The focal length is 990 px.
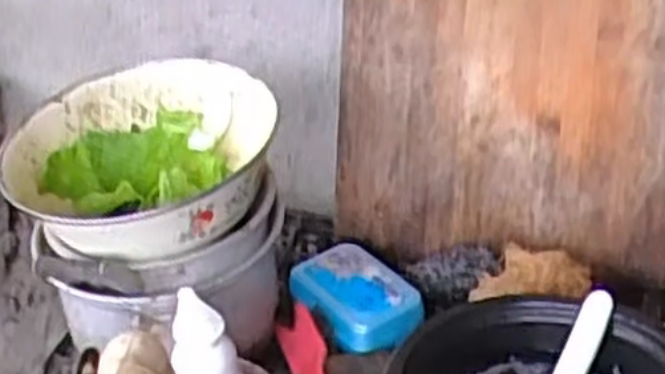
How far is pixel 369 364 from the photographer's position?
77.6 centimetres

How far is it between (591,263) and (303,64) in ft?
1.154

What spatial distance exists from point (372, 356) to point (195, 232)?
18.2 centimetres

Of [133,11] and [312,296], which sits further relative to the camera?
[133,11]

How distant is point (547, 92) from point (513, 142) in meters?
0.053

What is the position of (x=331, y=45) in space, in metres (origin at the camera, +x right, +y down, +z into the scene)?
(-0.001, -0.140, 0.982)

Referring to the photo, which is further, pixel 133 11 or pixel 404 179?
pixel 133 11

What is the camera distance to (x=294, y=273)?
85.0cm

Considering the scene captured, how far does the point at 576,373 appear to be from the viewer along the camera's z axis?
699 mm

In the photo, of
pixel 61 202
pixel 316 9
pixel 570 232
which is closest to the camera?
pixel 61 202

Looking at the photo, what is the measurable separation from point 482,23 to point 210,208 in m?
0.306

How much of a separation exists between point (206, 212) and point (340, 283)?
17.3cm

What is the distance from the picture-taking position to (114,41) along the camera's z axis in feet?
3.384

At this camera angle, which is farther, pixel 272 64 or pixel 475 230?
pixel 272 64

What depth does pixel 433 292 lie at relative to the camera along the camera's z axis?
2.787 ft

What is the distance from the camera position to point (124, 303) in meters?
0.710

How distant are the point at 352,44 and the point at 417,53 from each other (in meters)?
0.058

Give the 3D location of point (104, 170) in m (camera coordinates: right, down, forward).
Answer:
(-0.180, -0.013, 0.794)

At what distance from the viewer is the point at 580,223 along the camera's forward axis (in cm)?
86.8

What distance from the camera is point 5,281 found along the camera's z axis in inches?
44.30

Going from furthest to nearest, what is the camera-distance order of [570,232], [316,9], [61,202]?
[316,9], [570,232], [61,202]

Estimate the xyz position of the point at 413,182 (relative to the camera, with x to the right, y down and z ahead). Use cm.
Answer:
(7.3, -0.4, 89.7)

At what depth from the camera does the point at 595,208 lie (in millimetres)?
864
